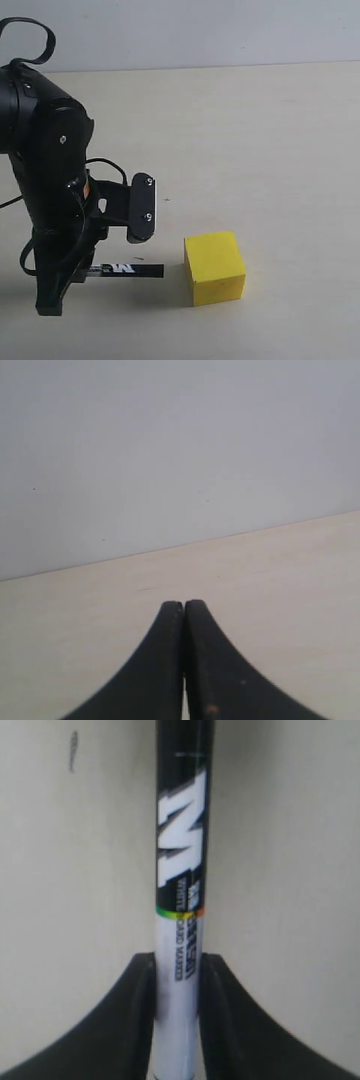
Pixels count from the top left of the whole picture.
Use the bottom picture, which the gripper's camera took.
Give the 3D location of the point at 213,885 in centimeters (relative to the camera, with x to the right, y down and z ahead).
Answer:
(1.4, -0.6, 15.1)

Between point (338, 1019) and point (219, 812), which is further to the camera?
point (338, 1019)

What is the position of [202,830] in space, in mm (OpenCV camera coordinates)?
(5, -17, 88)

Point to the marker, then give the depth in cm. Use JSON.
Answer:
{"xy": [180, 870], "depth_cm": 8.9}

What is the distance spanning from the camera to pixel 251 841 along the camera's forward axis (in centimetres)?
14.2

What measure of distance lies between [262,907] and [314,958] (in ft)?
0.121

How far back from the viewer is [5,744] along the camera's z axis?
12.5 cm

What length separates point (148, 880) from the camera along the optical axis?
0.491 ft

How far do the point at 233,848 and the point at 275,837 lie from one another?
16 mm

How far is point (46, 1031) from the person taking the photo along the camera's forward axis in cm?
18.7

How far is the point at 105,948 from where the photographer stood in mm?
165

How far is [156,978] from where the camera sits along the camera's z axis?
10.5 cm

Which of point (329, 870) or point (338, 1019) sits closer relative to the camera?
point (329, 870)

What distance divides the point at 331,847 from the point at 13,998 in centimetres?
15.6

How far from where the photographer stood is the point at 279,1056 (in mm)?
67

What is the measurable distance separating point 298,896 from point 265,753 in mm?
59

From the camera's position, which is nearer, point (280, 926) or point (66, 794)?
point (66, 794)

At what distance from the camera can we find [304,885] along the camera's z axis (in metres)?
0.151
